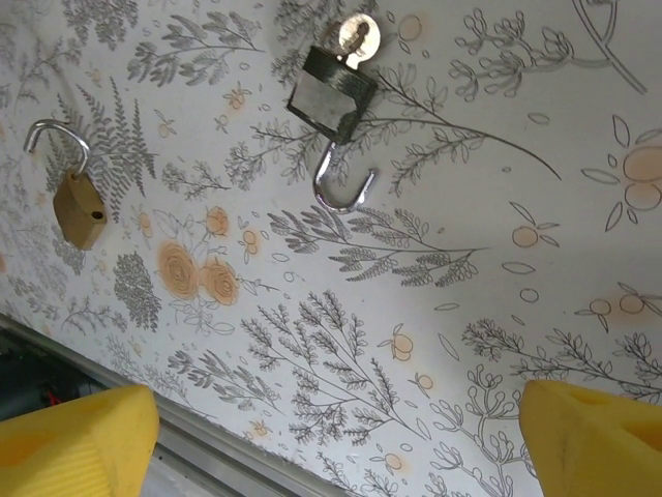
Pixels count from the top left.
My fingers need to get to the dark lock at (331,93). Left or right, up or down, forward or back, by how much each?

left 0.1 centimeters, up 5.9 centimeters and forward 10.5 centimeters

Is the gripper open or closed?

The gripper is open, with its yellow fingers wide apart.

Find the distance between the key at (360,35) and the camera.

approximately 16.1 centimeters

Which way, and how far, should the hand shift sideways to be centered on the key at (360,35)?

right 1.0 centimeters

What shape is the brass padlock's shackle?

Curved, like a hook

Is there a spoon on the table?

No, there is no spoon on the table.

